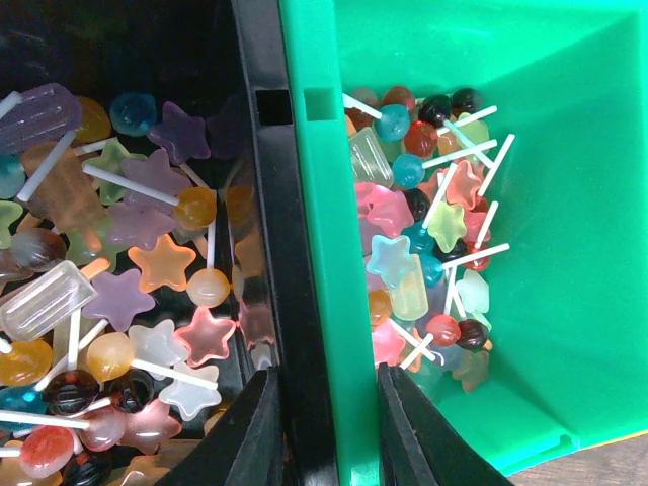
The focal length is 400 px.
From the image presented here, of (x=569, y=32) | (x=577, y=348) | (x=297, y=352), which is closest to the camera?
(x=297, y=352)

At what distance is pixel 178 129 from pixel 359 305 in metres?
0.094

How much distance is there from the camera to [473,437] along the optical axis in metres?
0.162

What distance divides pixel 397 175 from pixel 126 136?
0.100 metres

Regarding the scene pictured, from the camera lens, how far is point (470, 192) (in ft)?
0.570

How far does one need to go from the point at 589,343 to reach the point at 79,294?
0.624 feet

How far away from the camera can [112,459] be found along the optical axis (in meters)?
0.136

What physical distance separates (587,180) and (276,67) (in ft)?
0.436

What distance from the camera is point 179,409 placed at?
0.453ft

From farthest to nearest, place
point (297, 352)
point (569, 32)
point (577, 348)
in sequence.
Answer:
1. point (577, 348)
2. point (569, 32)
3. point (297, 352)

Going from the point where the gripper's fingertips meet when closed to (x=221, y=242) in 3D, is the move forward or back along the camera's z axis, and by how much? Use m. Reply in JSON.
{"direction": "forward", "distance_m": 0.048}

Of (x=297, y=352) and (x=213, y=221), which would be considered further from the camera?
(x=213, y=221)

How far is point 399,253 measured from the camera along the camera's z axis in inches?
6.17

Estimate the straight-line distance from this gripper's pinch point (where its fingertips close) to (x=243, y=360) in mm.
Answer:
60

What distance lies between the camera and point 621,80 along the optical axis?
0.445 feet

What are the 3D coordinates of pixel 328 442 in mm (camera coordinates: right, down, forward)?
(0, 42, 84)

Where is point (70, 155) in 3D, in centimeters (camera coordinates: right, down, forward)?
(-8.4, -3.0, 12.8)

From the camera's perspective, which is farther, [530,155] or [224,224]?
[530,155]

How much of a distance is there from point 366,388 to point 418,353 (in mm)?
86

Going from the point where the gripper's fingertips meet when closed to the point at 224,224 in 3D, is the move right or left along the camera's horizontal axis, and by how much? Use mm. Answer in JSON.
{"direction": "left", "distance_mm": 37}

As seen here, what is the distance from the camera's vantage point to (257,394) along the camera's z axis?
76 mm

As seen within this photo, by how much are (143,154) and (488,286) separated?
0.157 meters

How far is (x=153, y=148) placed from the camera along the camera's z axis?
0.138 m

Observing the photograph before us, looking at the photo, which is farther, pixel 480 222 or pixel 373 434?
pixel 480 222

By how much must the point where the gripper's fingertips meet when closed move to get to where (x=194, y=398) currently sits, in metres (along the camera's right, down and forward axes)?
(-0.048, 0.019, 0.044)

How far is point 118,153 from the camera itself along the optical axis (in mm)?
133

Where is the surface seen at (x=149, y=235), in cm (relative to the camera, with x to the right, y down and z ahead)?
(-6.2, -0.4, 13.7)
